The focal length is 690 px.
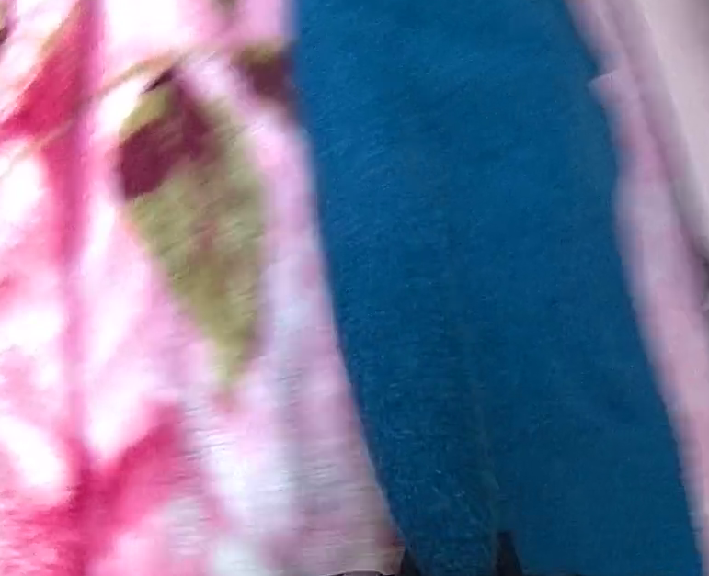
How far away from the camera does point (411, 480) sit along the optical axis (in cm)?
13.4

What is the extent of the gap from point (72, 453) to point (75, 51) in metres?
0.105

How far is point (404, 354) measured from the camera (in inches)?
5.89

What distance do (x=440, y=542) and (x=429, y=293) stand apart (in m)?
0.057

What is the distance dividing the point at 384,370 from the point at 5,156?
0.109 metres

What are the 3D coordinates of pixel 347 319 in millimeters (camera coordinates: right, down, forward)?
(-2, 7, 154)

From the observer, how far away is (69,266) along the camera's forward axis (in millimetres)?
155

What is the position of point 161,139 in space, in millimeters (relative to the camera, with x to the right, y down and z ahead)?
(-51, -39, 174)

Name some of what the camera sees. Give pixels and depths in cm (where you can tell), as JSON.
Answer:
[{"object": "pink floral blanket", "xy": [19, 310], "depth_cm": 14.7}, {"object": "blue fleece garment", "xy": [451, 209]}]

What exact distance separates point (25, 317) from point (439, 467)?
0.099 meters

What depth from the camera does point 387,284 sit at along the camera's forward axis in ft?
0.518

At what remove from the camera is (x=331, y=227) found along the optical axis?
6.56 inches

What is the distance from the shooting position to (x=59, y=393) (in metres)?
0.145

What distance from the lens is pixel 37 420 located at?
14.1cm

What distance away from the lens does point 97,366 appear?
15.1 centimetres
